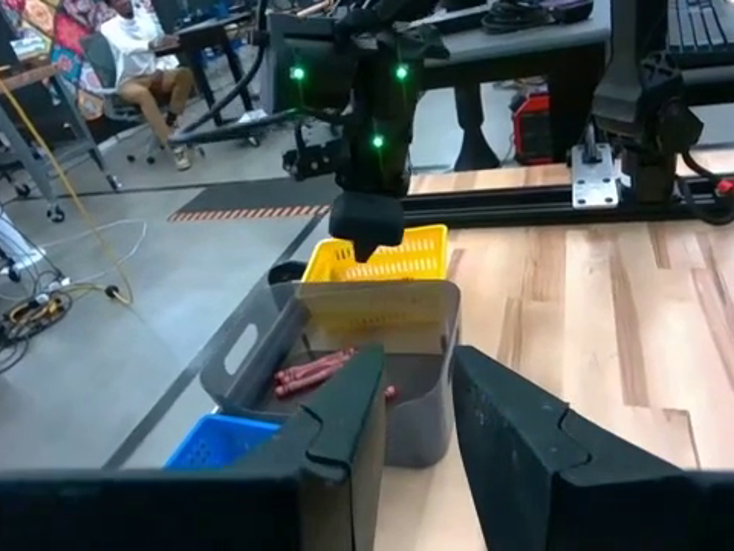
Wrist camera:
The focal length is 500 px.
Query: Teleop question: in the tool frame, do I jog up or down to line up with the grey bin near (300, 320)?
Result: Down
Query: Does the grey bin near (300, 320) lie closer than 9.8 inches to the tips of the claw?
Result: No
